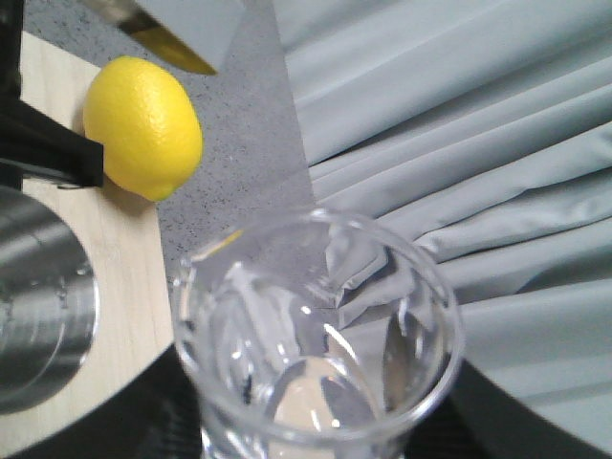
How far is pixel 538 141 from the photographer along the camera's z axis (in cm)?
53.1

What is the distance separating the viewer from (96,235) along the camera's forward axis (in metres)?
0.275

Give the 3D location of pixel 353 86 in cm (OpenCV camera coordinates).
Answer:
(6.1, -18.6, 65.7)

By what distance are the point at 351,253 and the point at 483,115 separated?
48.8cm

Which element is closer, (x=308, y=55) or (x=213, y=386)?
(x=213, y=386)

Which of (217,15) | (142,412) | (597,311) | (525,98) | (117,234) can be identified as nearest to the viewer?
(142,412)

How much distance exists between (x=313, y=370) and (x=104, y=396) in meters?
0.179

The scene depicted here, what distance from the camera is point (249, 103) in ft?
1.831

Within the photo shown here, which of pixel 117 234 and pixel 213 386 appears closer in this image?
pixel 213 386

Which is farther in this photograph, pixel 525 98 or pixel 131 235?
pixel 525 98

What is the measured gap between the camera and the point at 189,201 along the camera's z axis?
0.395 metres

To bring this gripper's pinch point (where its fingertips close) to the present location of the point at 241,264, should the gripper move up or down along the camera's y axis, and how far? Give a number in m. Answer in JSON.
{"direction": "up", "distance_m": 0.022}

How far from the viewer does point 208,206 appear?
42.0 centimetres

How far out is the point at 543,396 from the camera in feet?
1.717

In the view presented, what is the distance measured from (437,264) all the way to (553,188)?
0.493 ft

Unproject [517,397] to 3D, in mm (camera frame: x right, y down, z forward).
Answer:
(234, 200, 531)

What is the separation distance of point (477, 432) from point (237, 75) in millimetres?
540

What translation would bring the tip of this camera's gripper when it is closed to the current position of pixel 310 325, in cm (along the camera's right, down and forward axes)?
(0.0, -0.5, 0.3)

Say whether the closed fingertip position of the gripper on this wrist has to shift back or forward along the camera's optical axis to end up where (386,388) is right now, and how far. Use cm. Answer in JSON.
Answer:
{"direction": "back", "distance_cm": 2.4}

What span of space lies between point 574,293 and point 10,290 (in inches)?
20.38

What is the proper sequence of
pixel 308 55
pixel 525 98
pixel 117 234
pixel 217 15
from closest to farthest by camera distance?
1. pixel 217 15
2. pixel 117 234
3. pixel 525 98
4. pixel 308 55

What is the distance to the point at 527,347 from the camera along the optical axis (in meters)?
0.519

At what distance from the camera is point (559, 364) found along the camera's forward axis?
51.7cm

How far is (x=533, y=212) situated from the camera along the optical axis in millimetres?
511

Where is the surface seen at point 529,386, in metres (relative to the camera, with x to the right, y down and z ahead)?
(0.245, 0.186, 0.526)

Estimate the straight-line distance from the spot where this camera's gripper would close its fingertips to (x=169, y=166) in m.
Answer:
0.186

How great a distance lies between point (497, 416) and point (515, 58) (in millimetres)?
593
